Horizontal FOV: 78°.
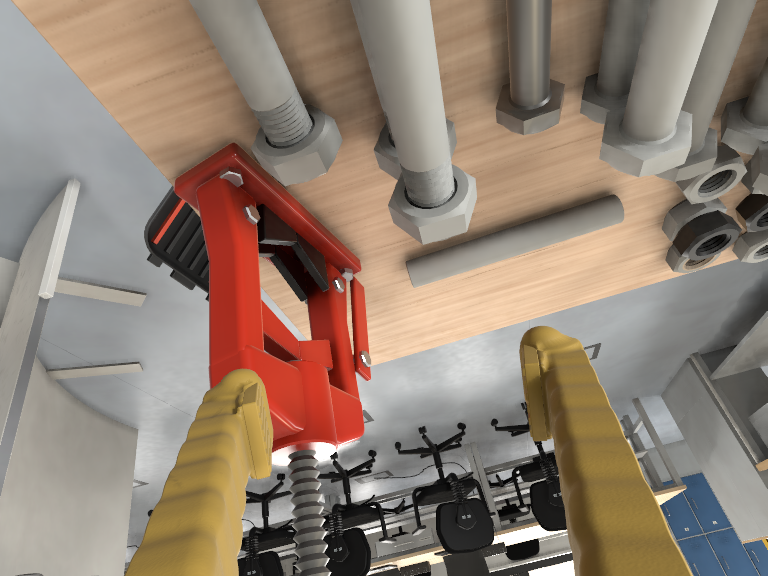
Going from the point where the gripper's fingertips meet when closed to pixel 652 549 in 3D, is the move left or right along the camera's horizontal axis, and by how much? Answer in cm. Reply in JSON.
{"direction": "right", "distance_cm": 4.3}

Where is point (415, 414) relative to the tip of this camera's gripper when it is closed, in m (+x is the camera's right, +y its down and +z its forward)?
(0.225, 0.874, 3.258)

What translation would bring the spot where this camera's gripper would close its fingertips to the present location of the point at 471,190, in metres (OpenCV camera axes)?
(0.060, -0.121, 0.128)

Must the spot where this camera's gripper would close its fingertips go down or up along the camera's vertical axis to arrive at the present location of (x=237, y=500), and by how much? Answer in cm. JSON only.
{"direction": "down", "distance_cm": 1.9}

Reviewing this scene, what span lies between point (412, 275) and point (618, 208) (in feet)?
0.789

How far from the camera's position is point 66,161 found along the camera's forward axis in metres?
1.304

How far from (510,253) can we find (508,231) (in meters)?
0.025

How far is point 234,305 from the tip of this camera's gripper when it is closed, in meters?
0.162

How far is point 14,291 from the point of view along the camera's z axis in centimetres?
133.4

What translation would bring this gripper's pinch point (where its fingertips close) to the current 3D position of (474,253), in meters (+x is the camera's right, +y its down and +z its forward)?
(0.099, -0.088, 0.321)

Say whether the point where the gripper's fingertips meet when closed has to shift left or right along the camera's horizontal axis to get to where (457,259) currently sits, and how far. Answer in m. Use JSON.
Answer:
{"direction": "right", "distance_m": 0.080}

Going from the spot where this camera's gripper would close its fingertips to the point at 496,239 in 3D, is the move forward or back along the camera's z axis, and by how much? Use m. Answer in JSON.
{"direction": "forward", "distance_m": 0.320}

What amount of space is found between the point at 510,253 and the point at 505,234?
0.89 inches

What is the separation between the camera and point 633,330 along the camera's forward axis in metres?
3.005

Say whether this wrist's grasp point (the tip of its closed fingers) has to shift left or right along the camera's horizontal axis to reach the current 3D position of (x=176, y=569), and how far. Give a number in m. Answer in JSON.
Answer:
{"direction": "left", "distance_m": 0.048}

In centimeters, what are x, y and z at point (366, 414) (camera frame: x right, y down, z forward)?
(-12.0, 87.0, 328.9)

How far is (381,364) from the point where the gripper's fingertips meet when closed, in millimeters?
2505

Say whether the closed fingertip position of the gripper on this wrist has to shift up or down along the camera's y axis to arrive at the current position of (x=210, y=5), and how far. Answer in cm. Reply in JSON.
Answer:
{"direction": "up", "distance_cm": 20.8}

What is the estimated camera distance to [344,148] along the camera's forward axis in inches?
16.80

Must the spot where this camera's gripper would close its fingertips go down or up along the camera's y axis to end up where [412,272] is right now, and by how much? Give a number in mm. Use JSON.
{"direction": "up", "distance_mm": 67}
